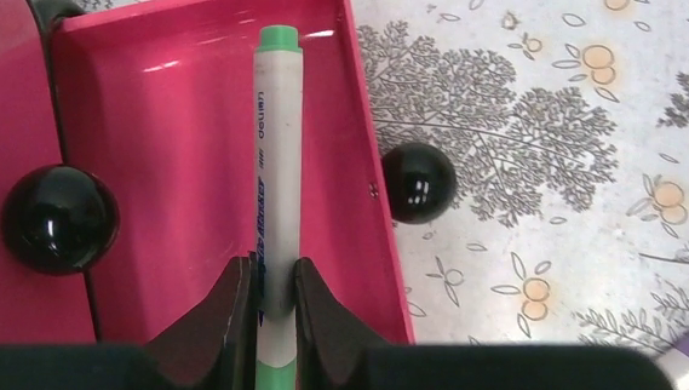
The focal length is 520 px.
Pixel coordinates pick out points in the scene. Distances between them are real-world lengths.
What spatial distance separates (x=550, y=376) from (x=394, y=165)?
157 mm

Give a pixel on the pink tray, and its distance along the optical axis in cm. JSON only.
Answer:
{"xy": [168, 143], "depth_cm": 22.2}

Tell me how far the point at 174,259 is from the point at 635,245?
18.5 centimetres

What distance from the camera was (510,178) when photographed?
21.9 cm

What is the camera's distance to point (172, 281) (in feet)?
0.713

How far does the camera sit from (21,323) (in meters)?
0.129

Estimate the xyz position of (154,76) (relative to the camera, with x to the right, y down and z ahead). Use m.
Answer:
(-0.085, -0.053, 0.224)

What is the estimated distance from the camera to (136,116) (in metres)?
0.222

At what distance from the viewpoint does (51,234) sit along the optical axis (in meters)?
0.124

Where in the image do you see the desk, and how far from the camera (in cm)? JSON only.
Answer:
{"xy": [556, 46], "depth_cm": 22.2}

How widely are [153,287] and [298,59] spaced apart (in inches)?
5.05

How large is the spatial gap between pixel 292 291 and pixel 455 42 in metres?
0.135

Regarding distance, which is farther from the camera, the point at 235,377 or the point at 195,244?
the point at 195,244

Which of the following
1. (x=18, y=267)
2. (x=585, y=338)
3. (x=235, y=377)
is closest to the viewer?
(x=235, y=377)

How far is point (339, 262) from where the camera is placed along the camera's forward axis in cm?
21.6

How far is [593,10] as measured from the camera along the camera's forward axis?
22.2 cm

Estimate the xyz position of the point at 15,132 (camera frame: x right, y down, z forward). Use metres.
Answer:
(-0.096, -0.018, 0.141)

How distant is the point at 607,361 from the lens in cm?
3.5

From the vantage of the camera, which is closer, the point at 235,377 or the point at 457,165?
the point at 235,377
